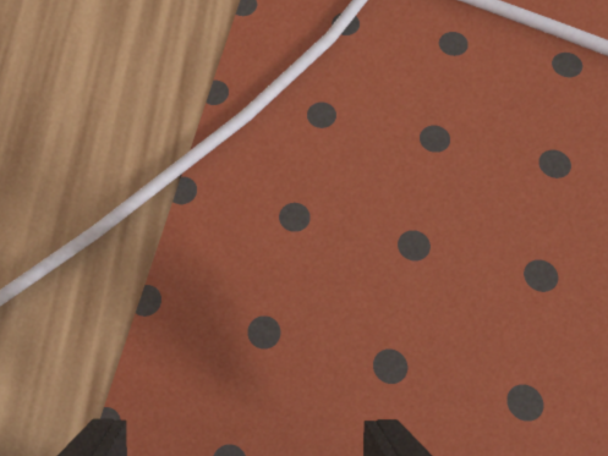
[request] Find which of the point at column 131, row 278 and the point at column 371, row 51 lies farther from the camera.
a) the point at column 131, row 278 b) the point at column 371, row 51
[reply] b
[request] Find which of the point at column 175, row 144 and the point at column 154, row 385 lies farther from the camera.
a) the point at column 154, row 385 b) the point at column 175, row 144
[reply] b
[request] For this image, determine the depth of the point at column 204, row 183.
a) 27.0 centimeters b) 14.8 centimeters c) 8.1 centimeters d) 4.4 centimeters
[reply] b
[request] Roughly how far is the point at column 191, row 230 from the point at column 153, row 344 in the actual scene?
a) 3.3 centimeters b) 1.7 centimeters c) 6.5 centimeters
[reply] a
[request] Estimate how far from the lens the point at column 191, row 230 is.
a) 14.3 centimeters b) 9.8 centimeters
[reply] a
